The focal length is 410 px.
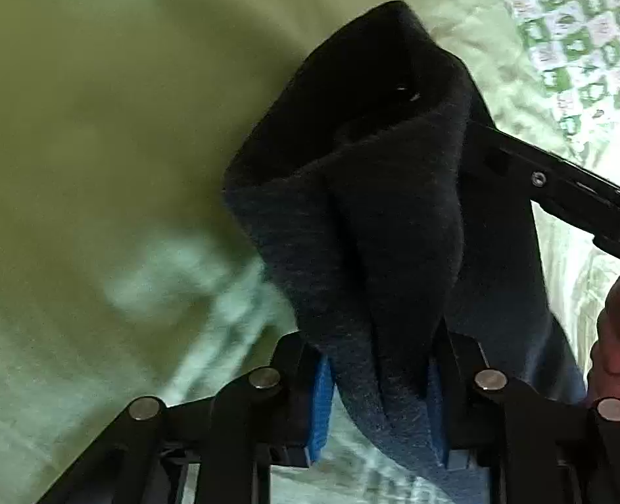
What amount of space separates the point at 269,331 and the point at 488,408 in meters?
0.071

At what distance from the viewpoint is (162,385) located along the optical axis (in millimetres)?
99

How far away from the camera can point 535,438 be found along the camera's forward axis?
0.060m

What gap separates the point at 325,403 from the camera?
0.305ft

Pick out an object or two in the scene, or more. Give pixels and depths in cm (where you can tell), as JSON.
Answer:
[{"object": "green bed", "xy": [59, 50], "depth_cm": 8.5}, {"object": "dark pants", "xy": [388, 215]}]

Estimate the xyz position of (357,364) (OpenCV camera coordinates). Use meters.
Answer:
(0.011, 0.028, 0.099)

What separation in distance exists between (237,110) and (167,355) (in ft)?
0.259

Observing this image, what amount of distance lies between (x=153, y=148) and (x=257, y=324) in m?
0.060

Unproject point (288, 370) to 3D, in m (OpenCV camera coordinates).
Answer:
(-0.006, 0.027, 0.091)

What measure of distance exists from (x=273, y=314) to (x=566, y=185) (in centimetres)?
10.4

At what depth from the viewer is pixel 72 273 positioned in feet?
0.285

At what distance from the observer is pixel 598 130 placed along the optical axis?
0.484m

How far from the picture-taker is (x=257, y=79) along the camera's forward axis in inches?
5.26

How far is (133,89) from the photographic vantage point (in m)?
0.101

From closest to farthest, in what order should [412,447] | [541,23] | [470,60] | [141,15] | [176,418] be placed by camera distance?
[176,418]
[141,15]
[412,447]
[470,60]
[541,23]

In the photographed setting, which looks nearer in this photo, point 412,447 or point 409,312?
point 409,312

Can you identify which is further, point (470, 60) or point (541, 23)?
point (541, 23)

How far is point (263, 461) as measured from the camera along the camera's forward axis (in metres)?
0.069
